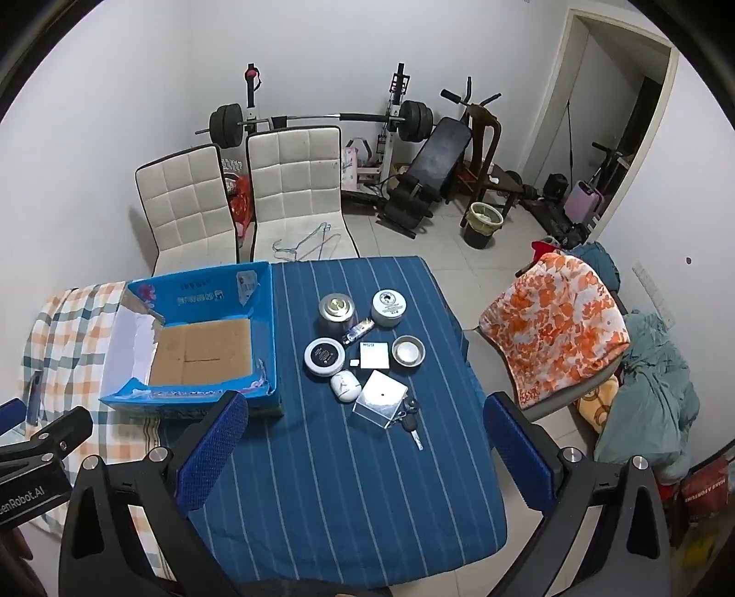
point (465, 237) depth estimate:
76.2 in
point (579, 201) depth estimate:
78.9 in
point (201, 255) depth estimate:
41.9 in
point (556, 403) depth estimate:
25.0 in
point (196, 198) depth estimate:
38.8 in
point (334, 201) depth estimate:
48.6 in
